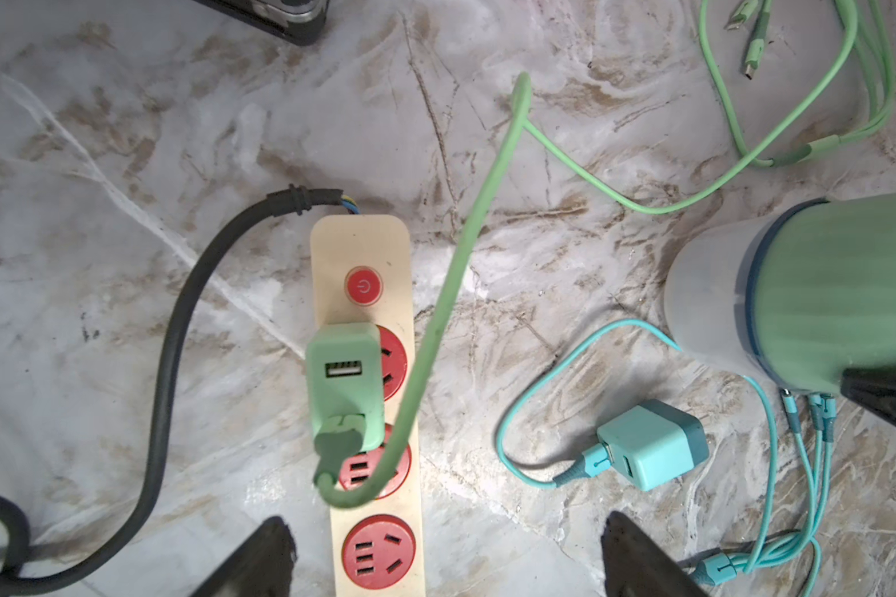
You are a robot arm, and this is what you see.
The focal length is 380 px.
Suppose someone nudged the power strip at (x=359, y=246) closer to the gripper. In the camera's view, would it shift left or right? right
If someone said the teal adapter at (x=653, y=438) is to the right of the power strip at (x=359, y=246) in this photo, would they be wrong? no
If detections are sorted by top-left-origin y in ascending order, which comes first, the teal adapter at (x=653, y=438) or the power strip at (x=359, y=246)? the power strip
